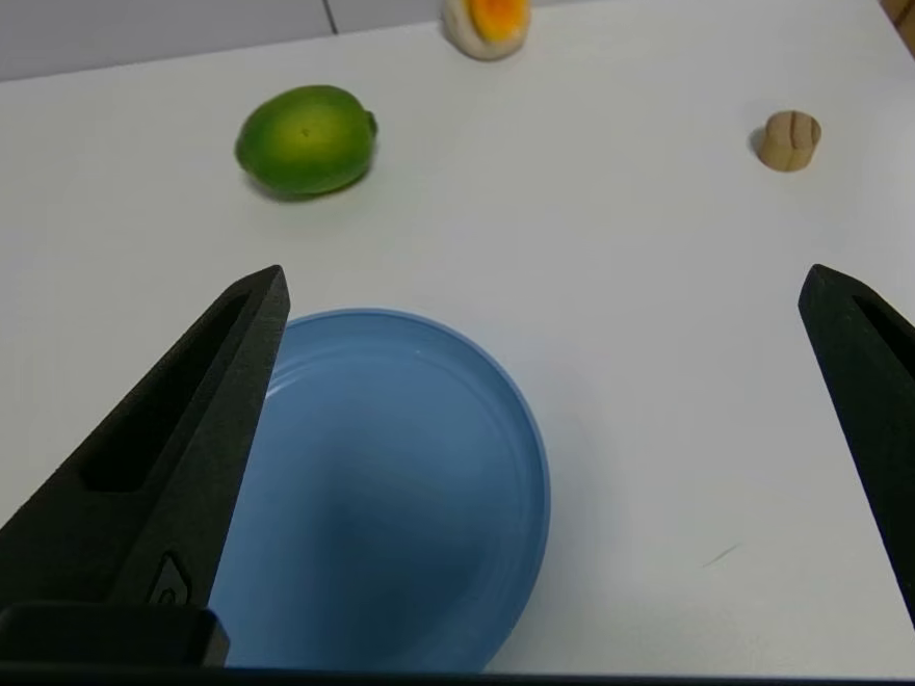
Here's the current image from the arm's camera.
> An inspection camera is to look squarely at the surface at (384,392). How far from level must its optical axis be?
roughly 84 degrees
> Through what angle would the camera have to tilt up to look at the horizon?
roughly 60 degrees
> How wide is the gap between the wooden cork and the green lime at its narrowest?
roughly 23.1 centimeters
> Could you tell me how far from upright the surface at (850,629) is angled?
roughly 90 degrees
